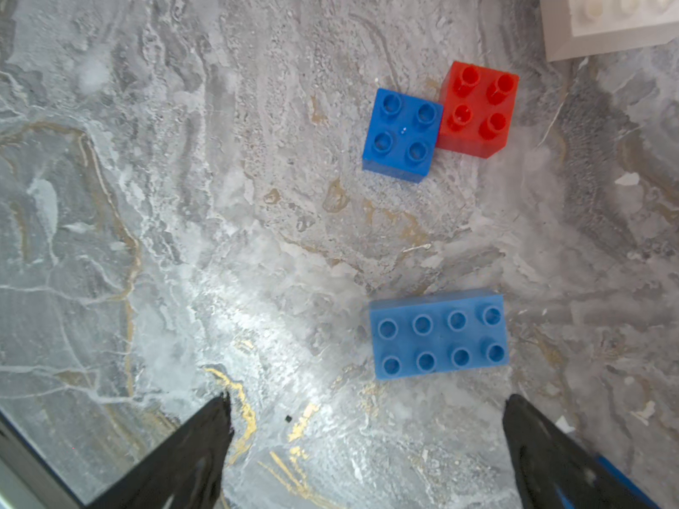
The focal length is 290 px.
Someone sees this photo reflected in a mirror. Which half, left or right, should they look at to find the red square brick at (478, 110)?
Left.
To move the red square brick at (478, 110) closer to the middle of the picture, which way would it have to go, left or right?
Left.
